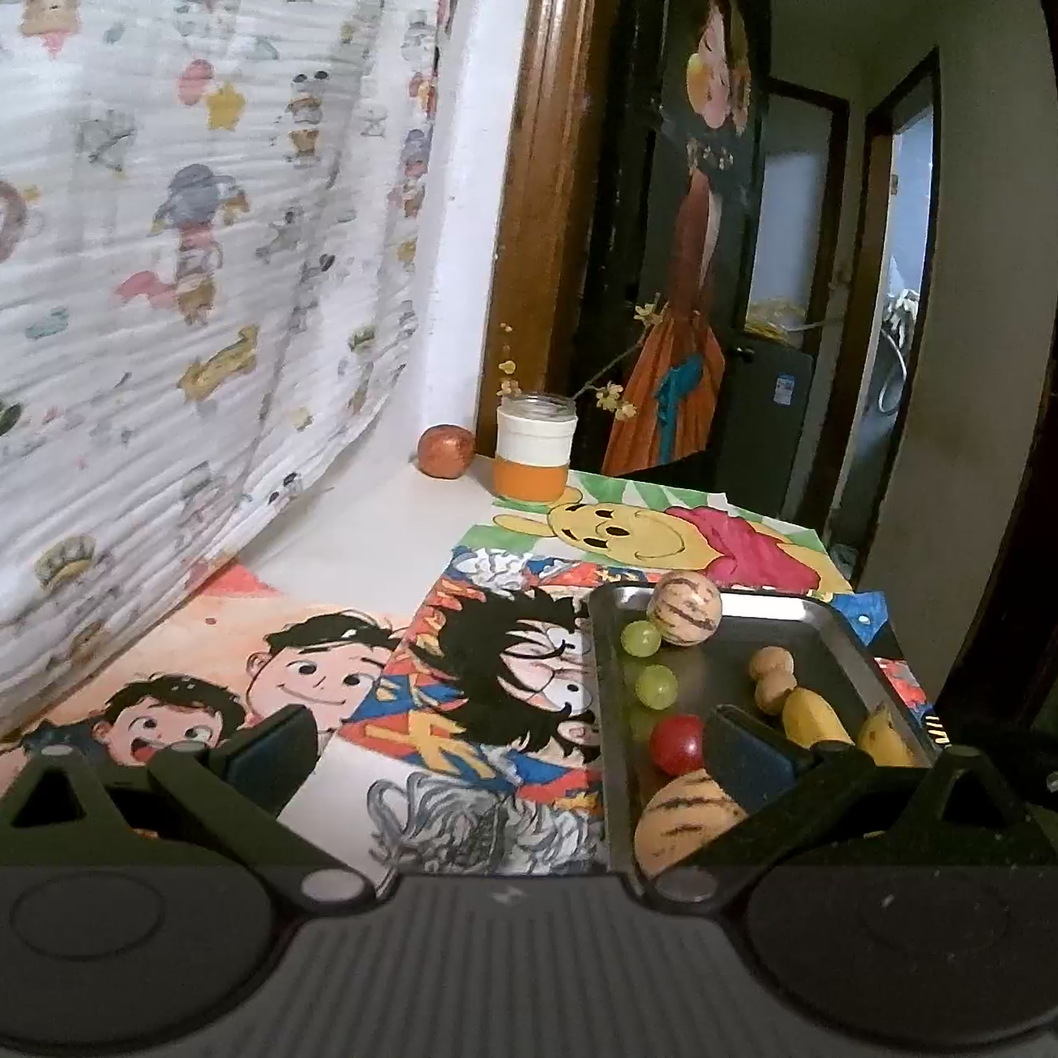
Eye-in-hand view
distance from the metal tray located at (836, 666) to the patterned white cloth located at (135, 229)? 49.5 centimeters
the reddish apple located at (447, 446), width 6.3 centimeters
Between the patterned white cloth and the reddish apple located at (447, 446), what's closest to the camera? The patterned white cloth
